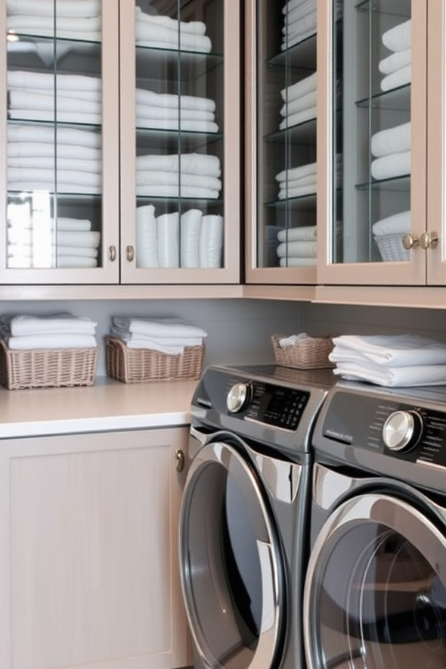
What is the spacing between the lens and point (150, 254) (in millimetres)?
2845

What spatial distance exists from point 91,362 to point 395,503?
1.67 metres

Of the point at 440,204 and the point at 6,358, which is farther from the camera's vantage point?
the point at 6,358

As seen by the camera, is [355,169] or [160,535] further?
[160,535]

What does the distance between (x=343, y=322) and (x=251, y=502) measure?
1.28 meters

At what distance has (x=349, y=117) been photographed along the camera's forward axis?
217 centimetres

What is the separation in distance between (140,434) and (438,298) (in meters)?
1.05

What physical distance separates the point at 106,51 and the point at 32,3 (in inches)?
10.4

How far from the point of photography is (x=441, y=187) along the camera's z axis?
1795 millimetres

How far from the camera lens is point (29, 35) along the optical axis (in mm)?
2668

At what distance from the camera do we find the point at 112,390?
2919 mm

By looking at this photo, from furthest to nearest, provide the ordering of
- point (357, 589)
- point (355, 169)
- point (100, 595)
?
1. point (100, 595)
2. point (355, 169)
3. point (357, 589)

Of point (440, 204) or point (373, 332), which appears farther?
point (373, 332)

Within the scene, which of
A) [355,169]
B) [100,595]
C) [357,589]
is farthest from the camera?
[100,595]

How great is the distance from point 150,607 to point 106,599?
0.14 m

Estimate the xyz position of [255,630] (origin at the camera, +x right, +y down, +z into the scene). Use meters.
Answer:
(0.08, 0.72, 2.11)

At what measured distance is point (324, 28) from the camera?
2.25 meters

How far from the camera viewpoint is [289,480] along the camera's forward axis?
6.17 feet

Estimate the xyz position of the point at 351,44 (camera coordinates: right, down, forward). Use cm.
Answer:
(32, -73, 216)

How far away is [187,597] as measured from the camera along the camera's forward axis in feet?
7.86

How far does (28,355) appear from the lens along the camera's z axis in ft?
9.50

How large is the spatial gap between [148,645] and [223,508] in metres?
0.58

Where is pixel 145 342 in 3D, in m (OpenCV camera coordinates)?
(-0.27, 0.03, 3.06)
